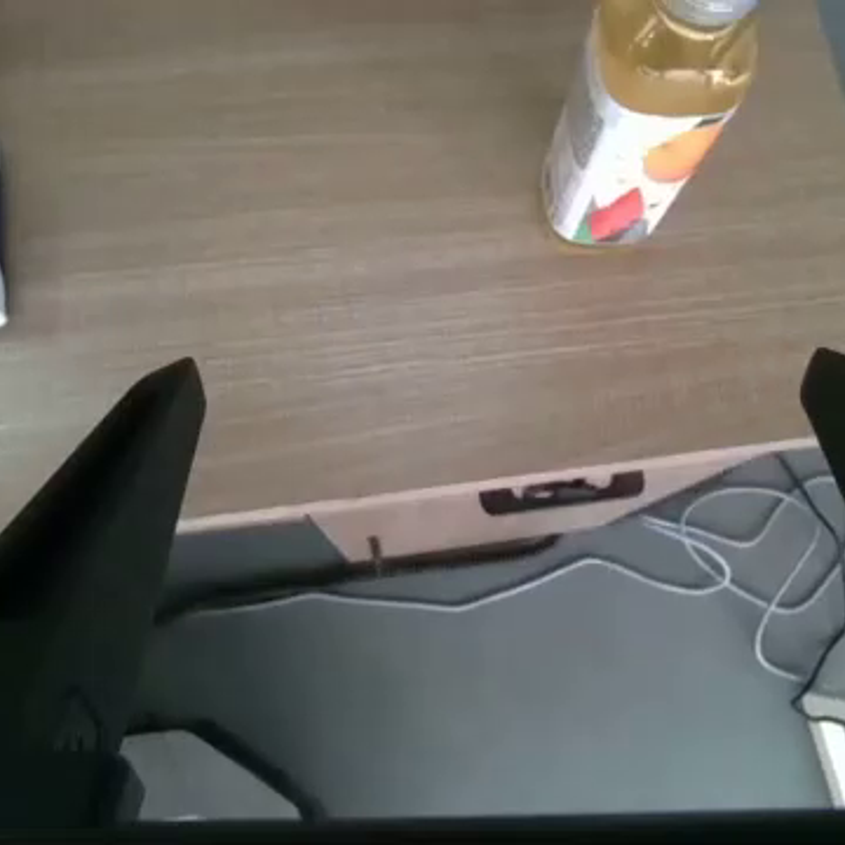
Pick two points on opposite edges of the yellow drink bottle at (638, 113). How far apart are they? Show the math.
True size ≈ 6.7 cm
Endpoints: (569, 91), (716, 138)
Size in the image = √((716 − 569)² + (138 − 91)²) = 154 px
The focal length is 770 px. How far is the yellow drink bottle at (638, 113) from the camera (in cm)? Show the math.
Depth = focal length × true size / size in the image = 770 × 6.7 / 154 = 33.5 cm
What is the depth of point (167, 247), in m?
0.408
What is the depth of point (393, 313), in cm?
40.7
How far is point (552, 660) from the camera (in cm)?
109.8
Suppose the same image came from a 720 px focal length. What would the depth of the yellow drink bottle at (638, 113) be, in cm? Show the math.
Depth = focal length × true size / size in the image = 720 × 6.7 / 154 = 31.3 cm
